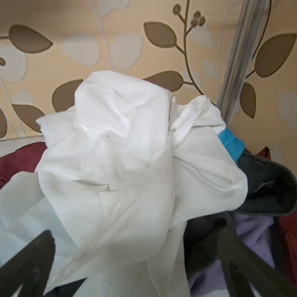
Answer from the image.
Is the white cloth seen at (x=119, y=154) right of the gripper or left of it?
Answer:
left
What forward distance along the gripper's axis separates the fingertips from the white cloth seen at (x=119, y=154)? [cm]
Answer:
9.9 centimeters
